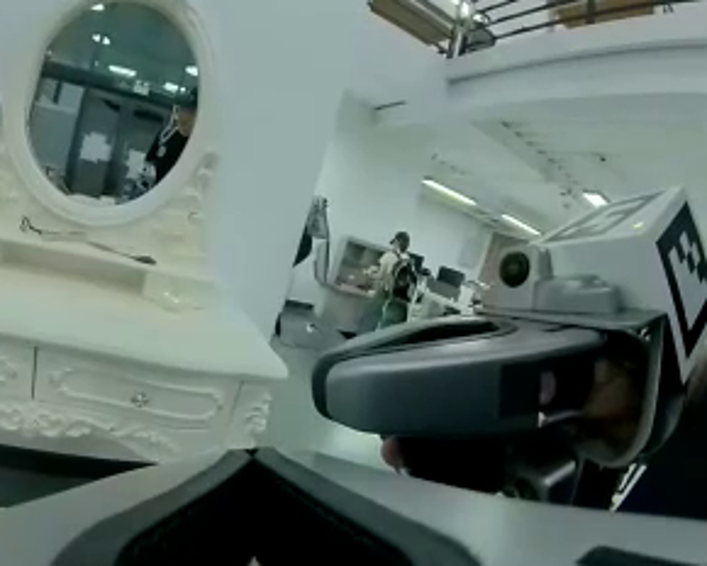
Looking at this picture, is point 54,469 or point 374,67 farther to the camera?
point 374,67

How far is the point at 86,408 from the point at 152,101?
779mm

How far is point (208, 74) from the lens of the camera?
831 millimetres

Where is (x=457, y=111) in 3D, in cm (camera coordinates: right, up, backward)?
(97.8, 150.9, -322.0)

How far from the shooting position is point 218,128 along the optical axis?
0.89 meters

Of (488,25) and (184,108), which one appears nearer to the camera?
(184,108)

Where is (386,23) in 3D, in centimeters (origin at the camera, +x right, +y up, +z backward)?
(39.8, 222.0, -288.1)

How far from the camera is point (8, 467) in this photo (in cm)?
77.3

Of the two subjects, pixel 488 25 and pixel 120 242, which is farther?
pixel 488 25

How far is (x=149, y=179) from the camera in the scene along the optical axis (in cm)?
83.9

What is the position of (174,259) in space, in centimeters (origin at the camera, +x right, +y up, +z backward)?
(-46.7, 6.2, -88.5)

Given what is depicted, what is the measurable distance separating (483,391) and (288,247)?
100.6 centimetres

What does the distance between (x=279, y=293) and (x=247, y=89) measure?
608 millimetres

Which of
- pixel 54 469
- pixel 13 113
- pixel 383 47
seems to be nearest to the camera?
pixel 13 113

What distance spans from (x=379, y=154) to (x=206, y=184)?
3.33 metres

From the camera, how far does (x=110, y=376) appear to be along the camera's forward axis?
545 mm

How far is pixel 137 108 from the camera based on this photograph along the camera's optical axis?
78.9 cm

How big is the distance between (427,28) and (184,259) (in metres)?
3.35

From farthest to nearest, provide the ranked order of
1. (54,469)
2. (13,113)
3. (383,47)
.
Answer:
(383,47)
(54,469)
(13,113)

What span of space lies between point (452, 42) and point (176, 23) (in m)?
3.14

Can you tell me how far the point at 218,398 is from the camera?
65.7cm

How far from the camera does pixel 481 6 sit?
9.973 feet

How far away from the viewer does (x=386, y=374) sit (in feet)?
0.42
